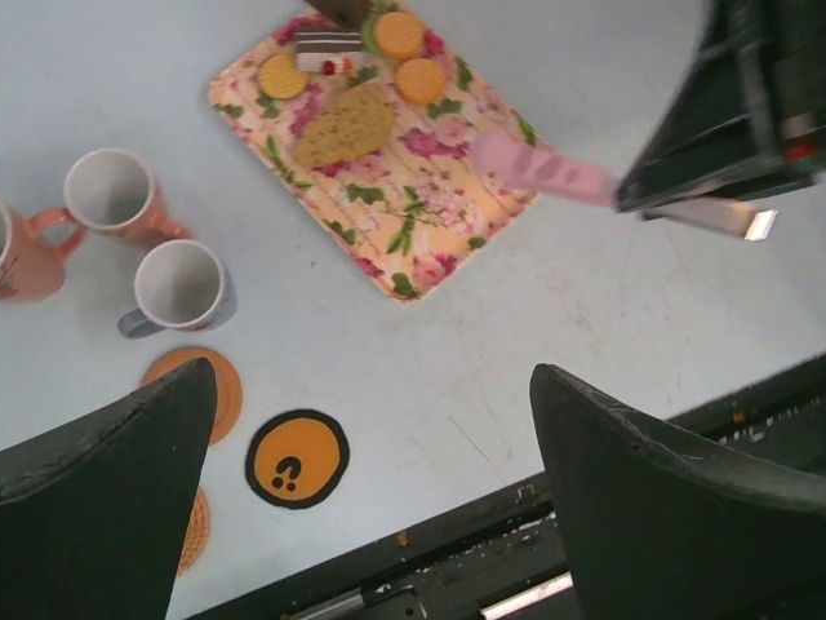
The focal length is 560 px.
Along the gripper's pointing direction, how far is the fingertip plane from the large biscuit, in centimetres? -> About 37.9 centimetres
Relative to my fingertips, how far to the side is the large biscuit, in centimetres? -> 2.5 centimetres left
